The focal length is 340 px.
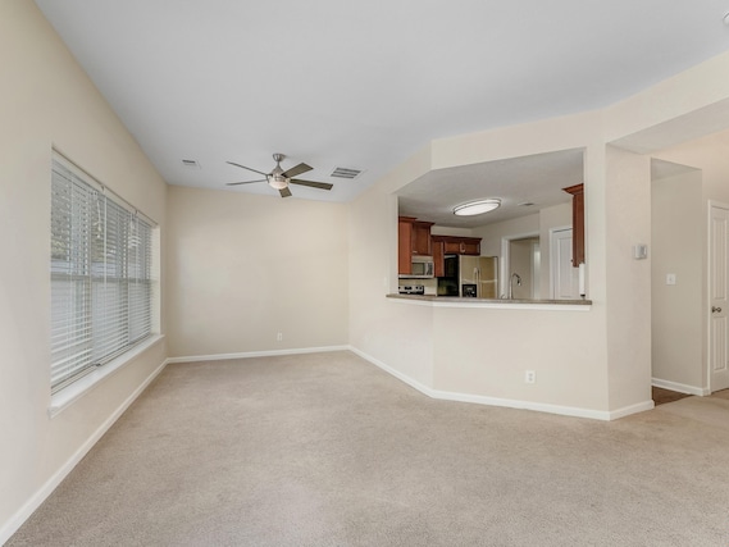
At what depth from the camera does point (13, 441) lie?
1.77 metres

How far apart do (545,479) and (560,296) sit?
4.08 meters

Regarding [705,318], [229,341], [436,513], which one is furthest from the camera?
[229,341]

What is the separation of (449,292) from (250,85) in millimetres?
5444

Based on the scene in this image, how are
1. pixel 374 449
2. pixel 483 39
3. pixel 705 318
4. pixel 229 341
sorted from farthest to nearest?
pixel 229 341
pixel 705 318
pixel 374 449
pixel 483 39

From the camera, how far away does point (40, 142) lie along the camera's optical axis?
2044 millimetres

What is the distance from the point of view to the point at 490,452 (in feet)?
7.99

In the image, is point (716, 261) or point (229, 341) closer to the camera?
point (716, 261)

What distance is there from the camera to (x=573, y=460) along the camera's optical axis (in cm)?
231

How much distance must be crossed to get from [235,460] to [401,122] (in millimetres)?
3120

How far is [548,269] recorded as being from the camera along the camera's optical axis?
5605mm

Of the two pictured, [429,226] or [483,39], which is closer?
[483,39]

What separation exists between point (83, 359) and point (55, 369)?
457mm

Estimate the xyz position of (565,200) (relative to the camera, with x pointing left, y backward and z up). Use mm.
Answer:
(-3045, -5124, 1102)

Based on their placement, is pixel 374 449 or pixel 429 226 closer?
pixel 374 449

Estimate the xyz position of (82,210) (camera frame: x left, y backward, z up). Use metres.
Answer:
(2.16, -2.71, 0.48)

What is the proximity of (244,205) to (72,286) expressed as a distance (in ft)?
11.3

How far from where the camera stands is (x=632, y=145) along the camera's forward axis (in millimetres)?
3000

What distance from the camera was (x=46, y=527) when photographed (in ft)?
5.84

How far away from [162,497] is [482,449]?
6.81ft

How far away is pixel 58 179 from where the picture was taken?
7.74ft

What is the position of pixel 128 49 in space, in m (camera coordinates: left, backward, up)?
(1.55, -2.33, 1.48)

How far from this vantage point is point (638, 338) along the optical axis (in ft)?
10.4
